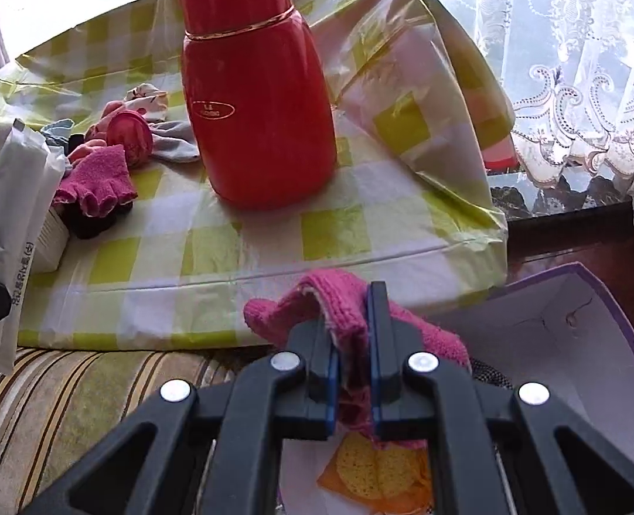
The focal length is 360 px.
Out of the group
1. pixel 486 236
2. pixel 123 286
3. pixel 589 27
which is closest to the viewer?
pixel 486 236

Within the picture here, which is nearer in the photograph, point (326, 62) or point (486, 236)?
point (486, 236)

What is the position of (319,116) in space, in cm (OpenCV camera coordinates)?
(0.0, -12.0, 29.4)

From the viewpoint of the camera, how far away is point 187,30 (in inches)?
9.15

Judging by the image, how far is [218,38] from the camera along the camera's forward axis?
8.74 inches

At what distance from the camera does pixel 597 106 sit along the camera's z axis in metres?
0.71

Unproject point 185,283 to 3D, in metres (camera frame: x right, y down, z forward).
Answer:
(-0.115, 0.025, 0.302)

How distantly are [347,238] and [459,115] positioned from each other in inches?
6.12

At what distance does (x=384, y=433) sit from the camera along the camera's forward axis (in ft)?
0.24

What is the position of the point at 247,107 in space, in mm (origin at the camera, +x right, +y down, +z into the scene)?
(-55, -111, 253)

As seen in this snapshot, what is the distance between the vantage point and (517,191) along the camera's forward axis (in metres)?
0.99

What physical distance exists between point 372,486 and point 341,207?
0.27 metres

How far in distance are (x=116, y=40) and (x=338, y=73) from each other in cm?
49.9

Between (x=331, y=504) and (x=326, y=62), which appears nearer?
(x=331, y=504)

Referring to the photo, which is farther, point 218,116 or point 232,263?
point 232,263

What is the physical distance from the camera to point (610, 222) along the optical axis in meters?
0.95

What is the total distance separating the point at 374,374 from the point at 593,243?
121.9cm

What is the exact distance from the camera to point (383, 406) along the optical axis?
0.07 metres

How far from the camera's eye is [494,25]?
0.55 metres

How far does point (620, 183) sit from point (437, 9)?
104.7 centimetres

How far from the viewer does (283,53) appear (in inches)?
9.41

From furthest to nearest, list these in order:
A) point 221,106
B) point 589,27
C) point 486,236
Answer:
point 589,27
point 486,236
point 221,106

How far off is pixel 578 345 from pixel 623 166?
0.96m
